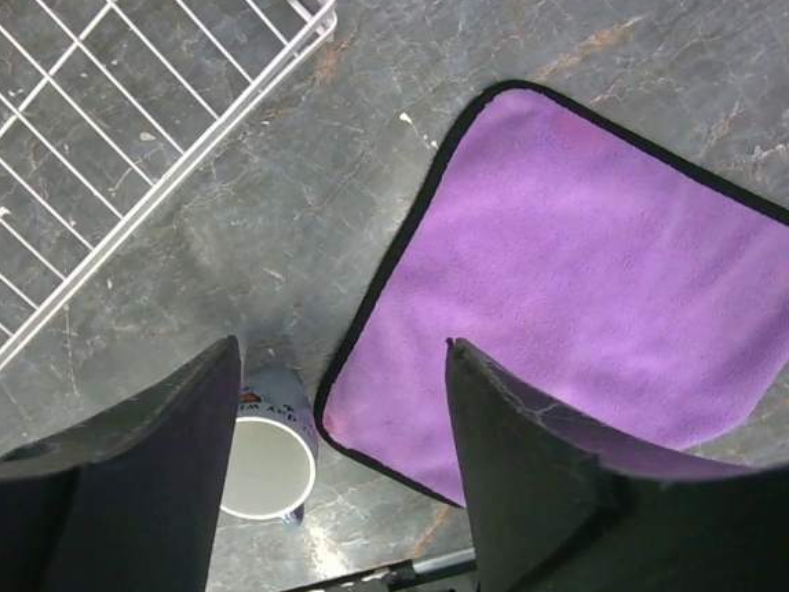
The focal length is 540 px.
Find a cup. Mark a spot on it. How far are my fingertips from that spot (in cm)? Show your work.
Where the fingertips would meet: pixel (341, 357), depth ≈ 14.9 cm
Cup: pixel (270, 474), depth ≈ 31.5 cm
Ahead = object depth - fingertip depth = 31.5 - 14.9 = 16.6 cm
Right of the fingertips ≈ -4.4 cm
Down from the fingertips ≈ 8.8 cm
Total distance = sqrt(ahead^2 + right^2 + down^2) = sqrt(16.6^2 + (-4.4)^2 + 8.8^2) = 19.3 cm
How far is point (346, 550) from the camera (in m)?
0.427
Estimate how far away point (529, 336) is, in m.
0.364
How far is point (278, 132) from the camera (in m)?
0.333
